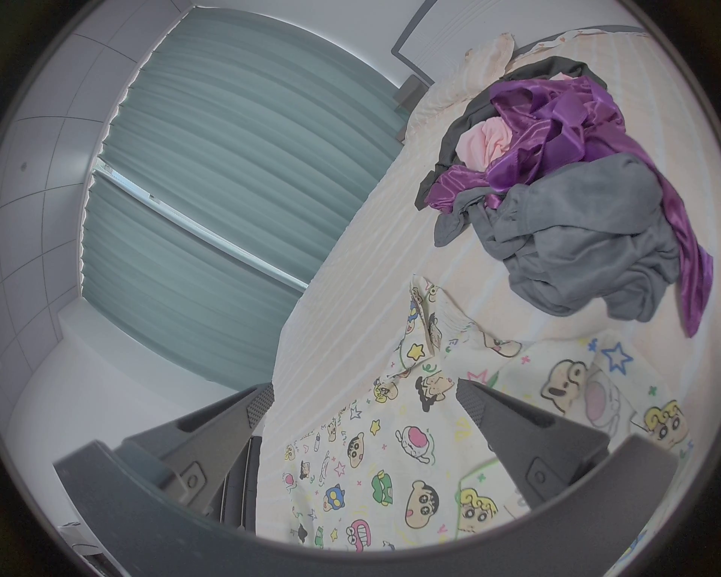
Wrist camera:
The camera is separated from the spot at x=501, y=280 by 20 cm.
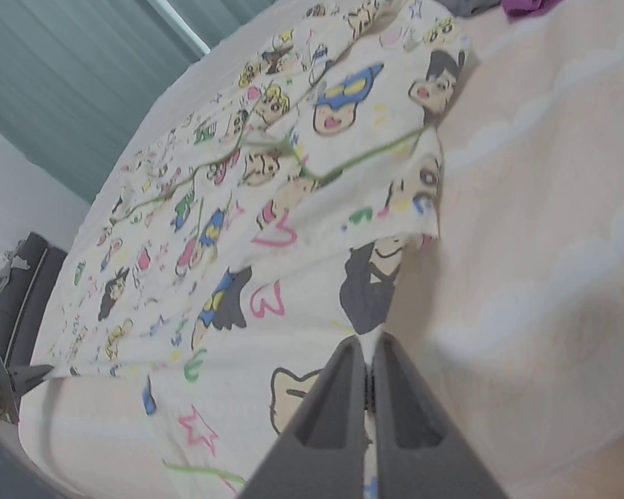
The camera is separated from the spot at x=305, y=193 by 15 cm.
